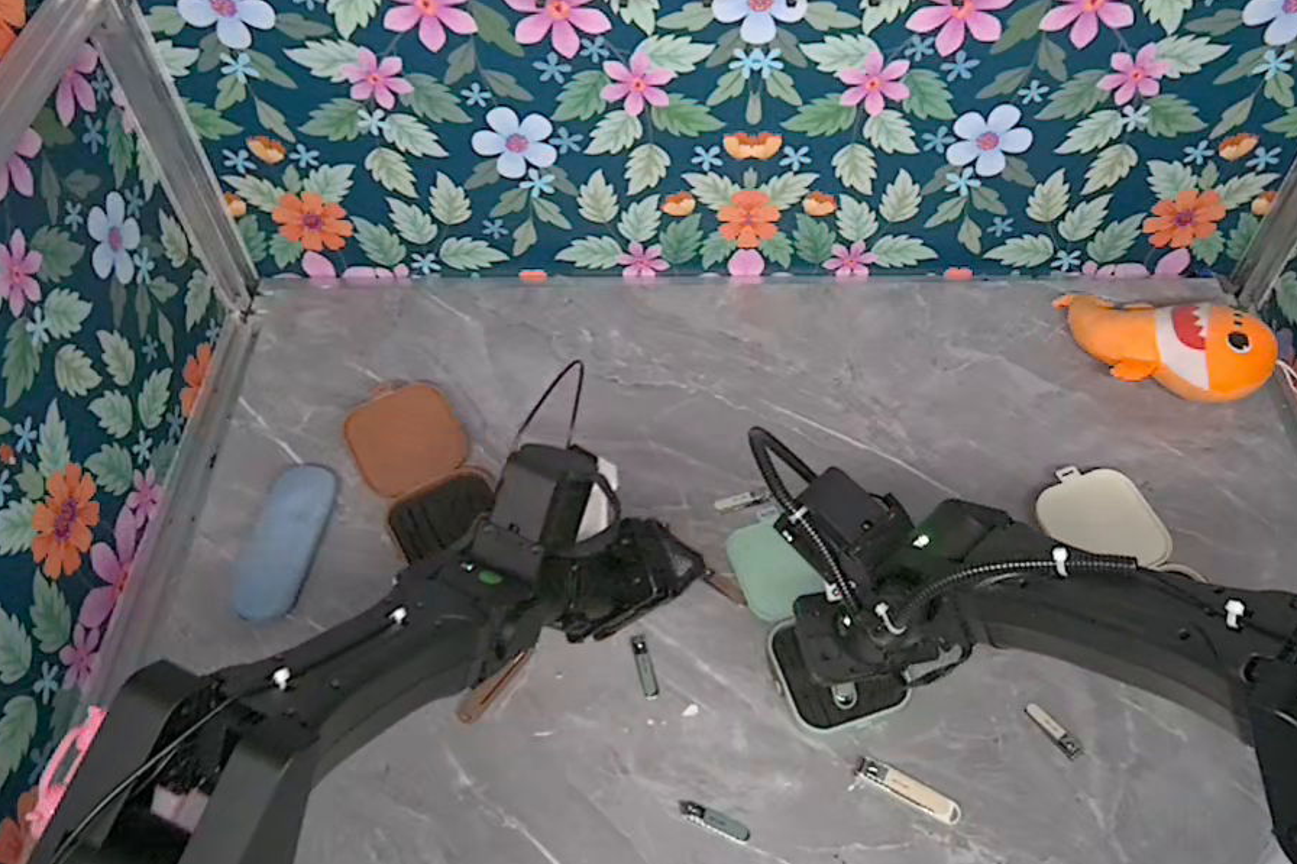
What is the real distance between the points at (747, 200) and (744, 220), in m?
0.035
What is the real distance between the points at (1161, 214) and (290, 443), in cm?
98.0
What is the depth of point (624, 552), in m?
0.806
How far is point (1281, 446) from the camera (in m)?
1.093
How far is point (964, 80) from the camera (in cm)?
106.8
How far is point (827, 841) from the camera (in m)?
0.846
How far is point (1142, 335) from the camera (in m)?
1.097
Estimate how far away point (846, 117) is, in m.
1.099
